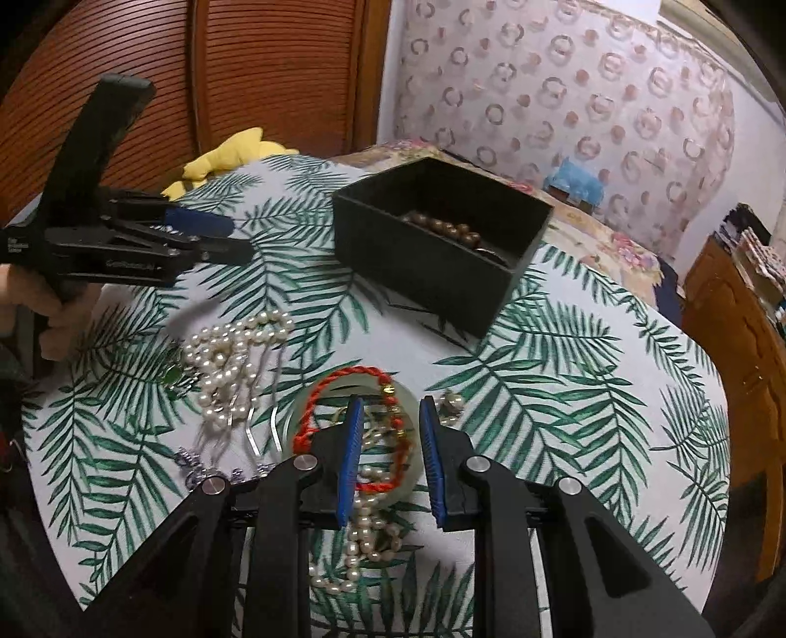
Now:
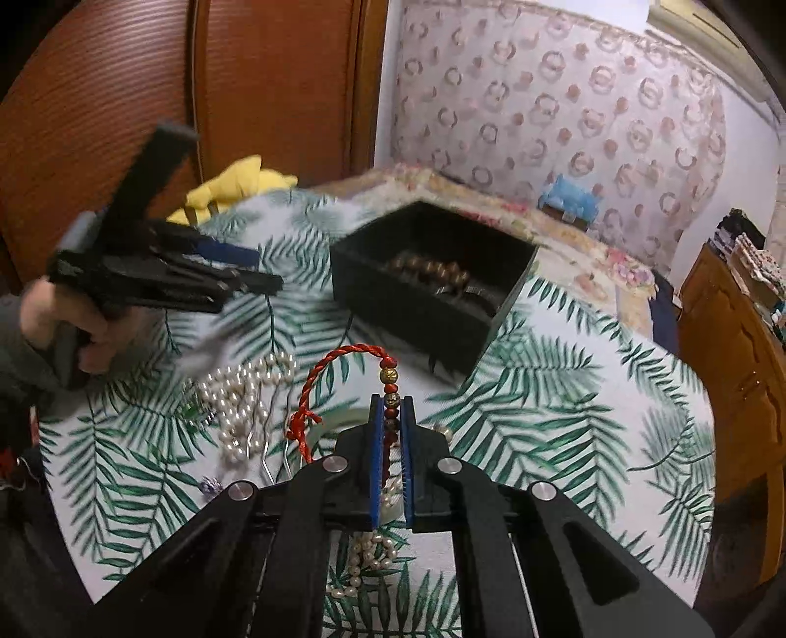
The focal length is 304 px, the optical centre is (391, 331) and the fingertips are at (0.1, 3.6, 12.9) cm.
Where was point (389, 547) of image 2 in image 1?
[392, 535]
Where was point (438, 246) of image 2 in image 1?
[445, 211]
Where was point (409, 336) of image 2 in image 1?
[417, 294]
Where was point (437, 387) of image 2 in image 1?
[448, 349]
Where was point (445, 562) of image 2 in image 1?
[459, 552]
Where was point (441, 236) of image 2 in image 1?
[449, 200]
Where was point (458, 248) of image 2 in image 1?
[466, 213]
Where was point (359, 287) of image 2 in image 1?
[363, 240]
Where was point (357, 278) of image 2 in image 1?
[362, 230]
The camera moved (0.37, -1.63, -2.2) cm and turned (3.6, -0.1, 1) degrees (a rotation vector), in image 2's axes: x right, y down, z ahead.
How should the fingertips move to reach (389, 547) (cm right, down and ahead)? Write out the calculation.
Same point in image 1: (392, 535)
Lens distortion: too large to triangulate
Depth ≈ 12.7 cm
Right of the camera ≈ -0.1 cm
Down from the camera ≈ 11.2 cm
Offset = (right, down, depth) - fingertips = (-0.1, 11.2, 12.7) - (0.1, 3.6, 12.9) = (-0.2, 7.6, -0.2) cm
Between the fingers? no
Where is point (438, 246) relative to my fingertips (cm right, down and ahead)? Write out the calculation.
Same point in image 1: (445, 211)
Lens distortion: too large to triangulate
Depth ≈ 29.6 cm
Right of the camera ≈ 4.8 cm
Down from the camera ≈ -8.6 cm
Offset = (right, down, depth) - fingertips = (4.8, -8.6, 29.6) - (0.1, 3.6, 12.9) = (4.7, -12.2, 16.7) cm
Between the fingers? no
